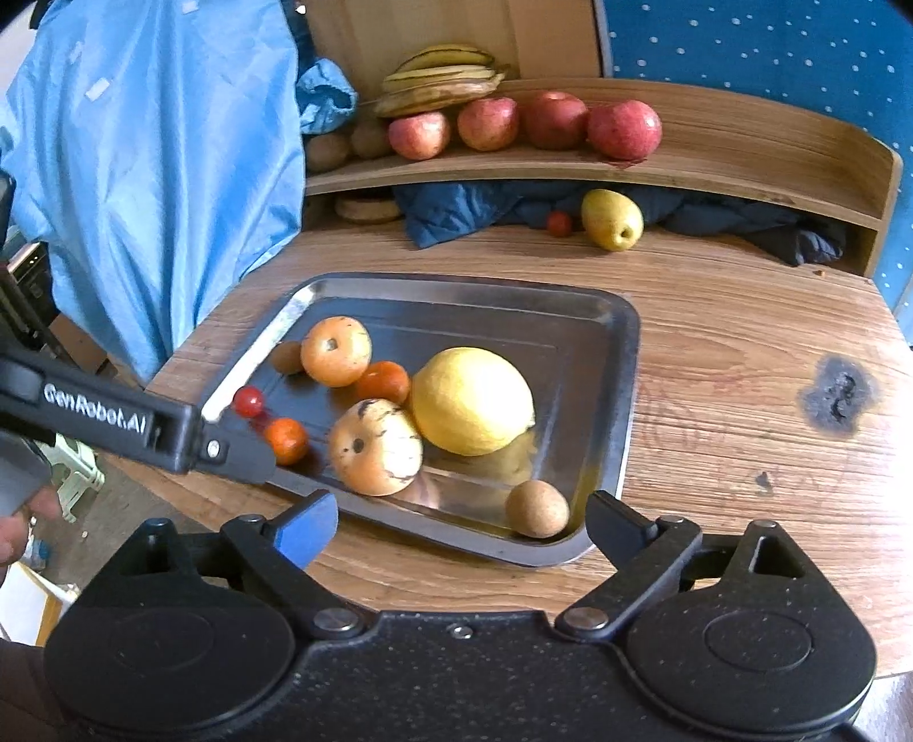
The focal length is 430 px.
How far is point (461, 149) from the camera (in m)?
0.41
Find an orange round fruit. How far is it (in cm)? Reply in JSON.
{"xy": [336, 350], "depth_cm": 27.1}
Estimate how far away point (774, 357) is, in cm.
23.6
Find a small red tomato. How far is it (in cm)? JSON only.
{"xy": [559, 223], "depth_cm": 36.6}
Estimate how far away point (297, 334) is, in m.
0.35
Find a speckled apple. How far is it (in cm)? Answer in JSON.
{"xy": [376, 444], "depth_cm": 20.4}
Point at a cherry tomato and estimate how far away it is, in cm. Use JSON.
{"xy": [247, 402], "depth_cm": 27.9}
